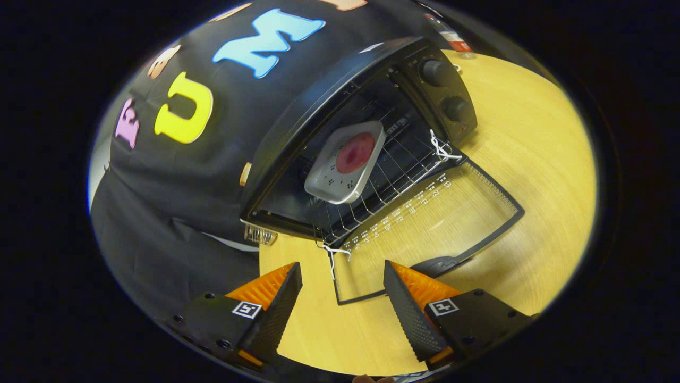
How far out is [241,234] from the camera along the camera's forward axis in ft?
2.486

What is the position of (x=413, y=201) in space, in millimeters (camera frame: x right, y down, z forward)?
(103, 13, 243)

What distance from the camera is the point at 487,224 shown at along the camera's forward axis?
0.147 m

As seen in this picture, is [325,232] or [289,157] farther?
[325,232]

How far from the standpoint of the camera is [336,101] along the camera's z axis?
13.0 cm

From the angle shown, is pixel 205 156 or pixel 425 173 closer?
pixel 425 173

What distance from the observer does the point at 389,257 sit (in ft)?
0.726

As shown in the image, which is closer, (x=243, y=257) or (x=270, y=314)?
(x=270, y=314)

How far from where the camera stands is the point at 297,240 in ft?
1.364

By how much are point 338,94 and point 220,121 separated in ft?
1.867

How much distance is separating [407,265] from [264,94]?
25.55 inches

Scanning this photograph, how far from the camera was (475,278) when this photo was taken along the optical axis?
12.6 centimetres

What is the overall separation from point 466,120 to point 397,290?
0.219 meters

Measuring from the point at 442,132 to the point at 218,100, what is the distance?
0.666 m

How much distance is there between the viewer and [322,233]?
0.261 m

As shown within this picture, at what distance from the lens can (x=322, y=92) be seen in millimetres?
142

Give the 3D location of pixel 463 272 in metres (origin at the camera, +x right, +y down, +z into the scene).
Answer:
(0.140, 0.106, 0.143)
